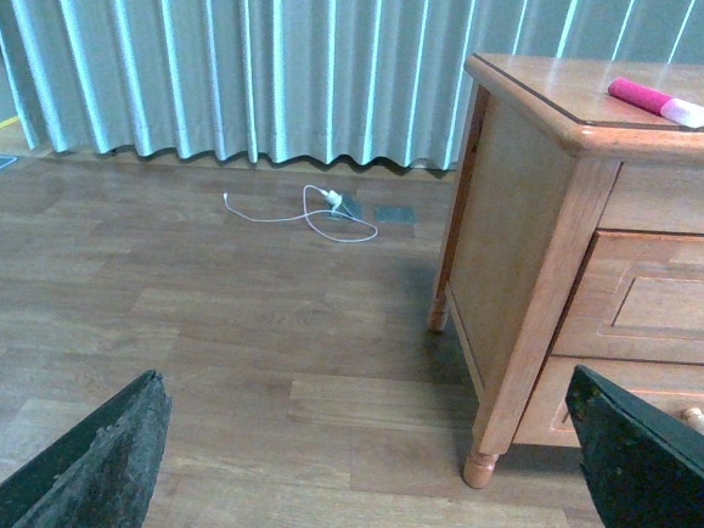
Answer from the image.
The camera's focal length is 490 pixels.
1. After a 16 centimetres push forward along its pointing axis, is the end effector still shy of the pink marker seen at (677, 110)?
yes
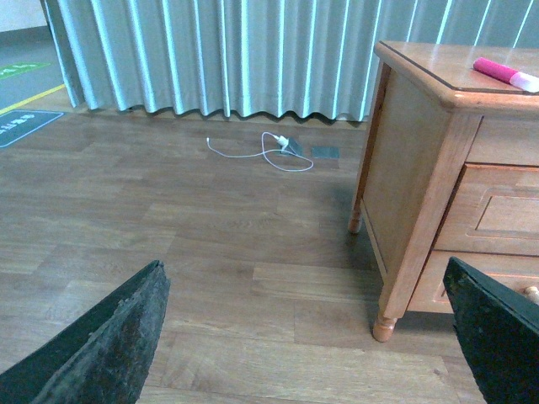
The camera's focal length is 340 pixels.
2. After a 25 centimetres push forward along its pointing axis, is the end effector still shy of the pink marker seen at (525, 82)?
yes
